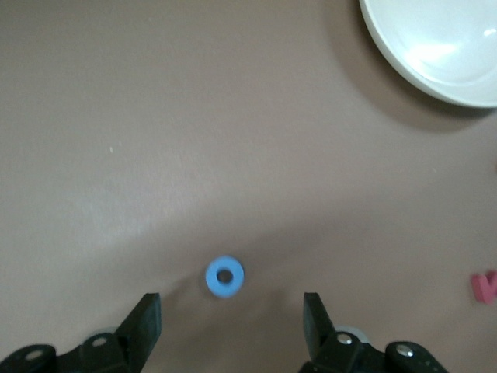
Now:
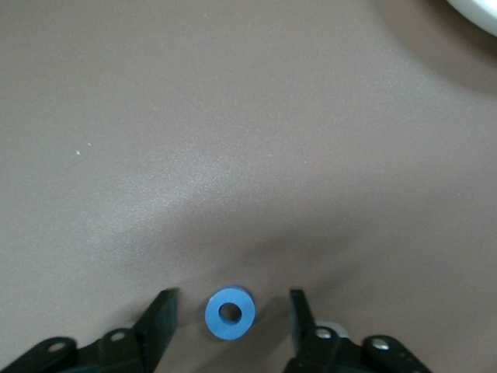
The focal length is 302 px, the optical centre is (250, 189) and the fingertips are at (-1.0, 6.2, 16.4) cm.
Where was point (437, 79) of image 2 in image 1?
[379, 114]
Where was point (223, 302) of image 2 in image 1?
[219, 268]
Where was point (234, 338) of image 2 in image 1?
[229, 296]
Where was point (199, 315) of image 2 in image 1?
[201, 278]
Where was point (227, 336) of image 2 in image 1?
[223, 295]
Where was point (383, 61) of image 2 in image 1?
[342, 98]
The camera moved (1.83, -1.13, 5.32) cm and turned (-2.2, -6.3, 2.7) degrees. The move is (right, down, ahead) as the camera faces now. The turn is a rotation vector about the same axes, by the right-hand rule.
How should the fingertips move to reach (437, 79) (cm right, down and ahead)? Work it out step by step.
Same point in image 1: (379, 114)
Lens distortion: small, but there's too little parallax to triangulate reliably
Depth by eye ≈ 17.7 cm
Right of the camera = (x - centre x) × depth / focal length = (437 - 250) × 17.7 / 302 = 11.0 cm
Down from the camera = (y - centre y) × depth / focal length = (79 - 189) × 17.7 / 302 = -6.4 cm
From the fingertips = (right, down, depth) - fingertips = (11.0, -6.4, 17.7) - (-1.0, 6.2, 16.4) = (12.0, -12.6, 1.3) cm
Between the fingers? no
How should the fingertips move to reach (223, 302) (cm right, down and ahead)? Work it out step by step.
Same point in image 1: (219, 268)
Lens distortion: small
Corrected for the turn = (219, 268) rotated by (2.2, 6.3, -2.7) degrees = (256, 256)
Shift in y = 256 - 302 = -46 px
Pixels from centre = 256 - 189 = 67 px
Depth = (focal length × move down - pixels from centre × move ahead) / shift = (302 × (-1.13) - 67 × 5.32) / (-46) = (-341.26 - 356.44) / (-46) = -697.7 / (-46) = 15.2 cm
Right of the camera = (x - centre x) × depth / focal length = (223 - 250) × 15.2 / 302 = -1.4 cm
Down from the camera = (y - centre y) × depth / focal length = (302 - 189) × 15.2 / 302 = 5.7 cm
From the fingertips = (right, down, depth) - fingertips = (-1.4, 5.7, 15.2) - (-1.0, 6.2, 16.4) = (-0.4, -0.5, -1.2) cm
Between the fingers? yes
